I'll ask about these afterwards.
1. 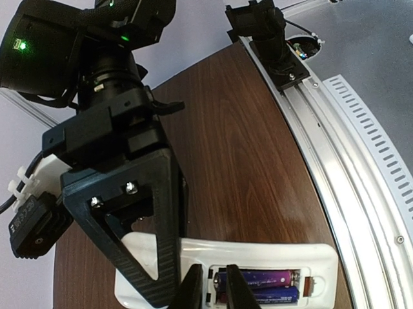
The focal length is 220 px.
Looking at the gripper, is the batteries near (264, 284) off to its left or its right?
From what I can see, right.
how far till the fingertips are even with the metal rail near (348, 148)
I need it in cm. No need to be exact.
Estimated 19 cm.
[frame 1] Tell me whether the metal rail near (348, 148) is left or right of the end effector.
From what I can see, right.
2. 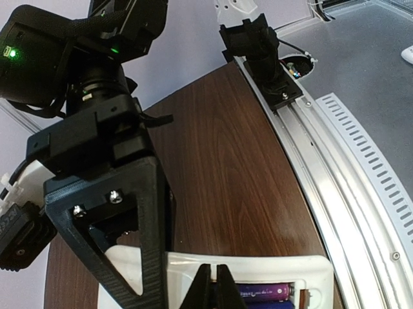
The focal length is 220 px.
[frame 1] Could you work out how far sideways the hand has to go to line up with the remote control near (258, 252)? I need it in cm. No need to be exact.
Roughly 2 cm right for the remote control near (258, 252).
